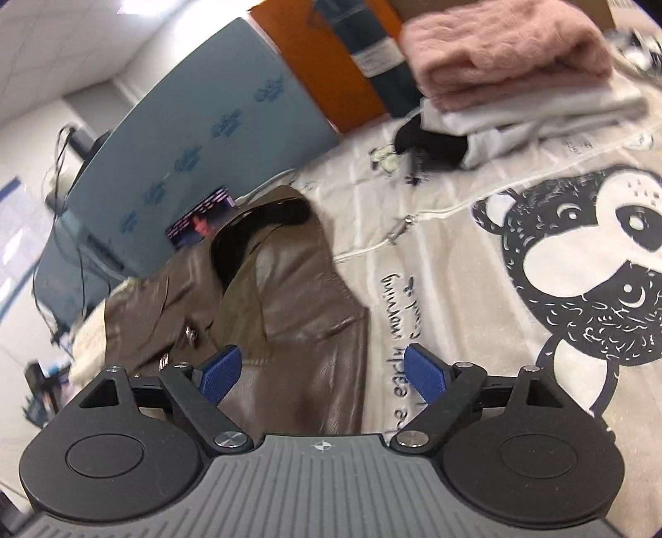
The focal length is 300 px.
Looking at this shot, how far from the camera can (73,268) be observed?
54.6 cm

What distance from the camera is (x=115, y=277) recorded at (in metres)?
0.564

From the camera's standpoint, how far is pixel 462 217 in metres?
0.195

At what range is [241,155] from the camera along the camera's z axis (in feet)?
1.492

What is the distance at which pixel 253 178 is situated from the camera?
0.479m

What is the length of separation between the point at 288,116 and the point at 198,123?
0.142 metres

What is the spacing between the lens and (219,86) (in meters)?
0.387

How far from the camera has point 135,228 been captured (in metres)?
0.488

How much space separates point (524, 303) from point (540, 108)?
0.173 meters

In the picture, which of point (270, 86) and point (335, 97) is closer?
point (270, 86)

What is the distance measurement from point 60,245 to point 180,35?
12.816ft

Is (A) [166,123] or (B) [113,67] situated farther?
(B) [113,67]

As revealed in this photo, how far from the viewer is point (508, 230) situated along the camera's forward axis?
0.540ft

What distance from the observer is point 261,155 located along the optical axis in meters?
0.461

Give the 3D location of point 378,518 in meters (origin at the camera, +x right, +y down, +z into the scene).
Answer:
(0.008, 0.038, 0.036)

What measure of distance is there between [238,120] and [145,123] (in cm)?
15.7

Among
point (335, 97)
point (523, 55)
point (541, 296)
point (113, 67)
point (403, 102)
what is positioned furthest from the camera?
point (113, 67)

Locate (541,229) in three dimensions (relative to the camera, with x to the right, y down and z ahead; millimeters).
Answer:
(129, -26, 149)

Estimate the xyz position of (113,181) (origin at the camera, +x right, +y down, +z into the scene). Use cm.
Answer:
(-37.0, -16.1, 43.1)

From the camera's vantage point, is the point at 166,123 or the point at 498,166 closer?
the point at 498,166

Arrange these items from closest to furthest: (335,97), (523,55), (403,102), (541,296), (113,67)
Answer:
(541,296)
(523,55)
(403,102)
(335,97)
(113,67)

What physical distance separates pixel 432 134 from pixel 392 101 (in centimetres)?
20.2

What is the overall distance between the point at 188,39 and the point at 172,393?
4.374 m
